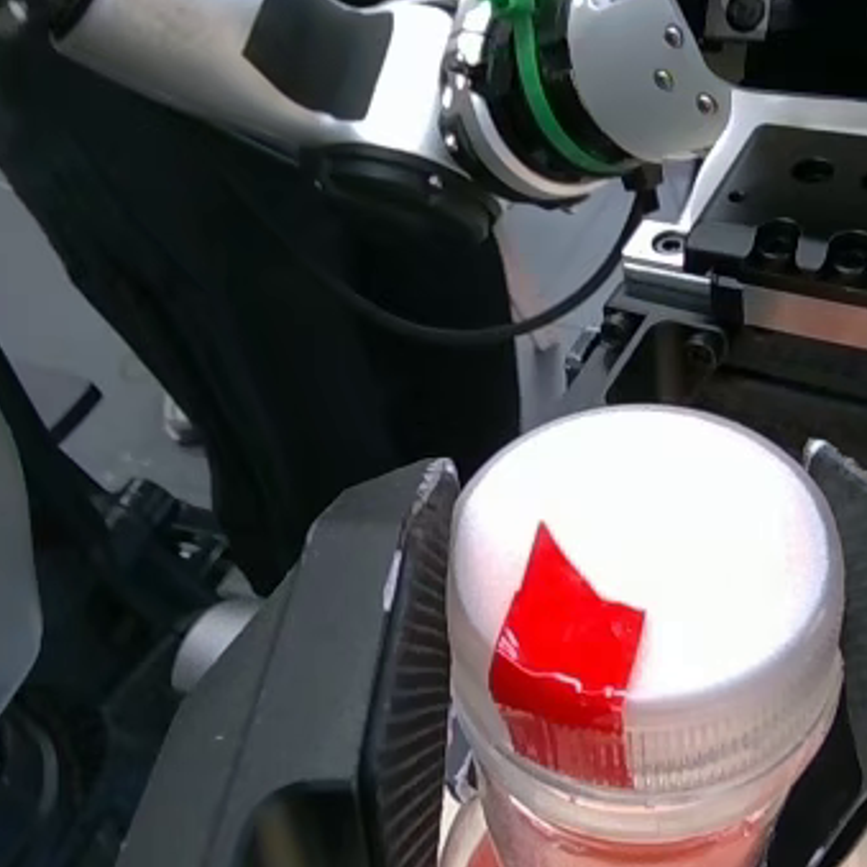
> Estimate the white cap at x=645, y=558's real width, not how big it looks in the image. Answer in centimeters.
My estimate is 3.3 centimeters.
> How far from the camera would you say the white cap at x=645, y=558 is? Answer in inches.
It's about 3.4 inches away.
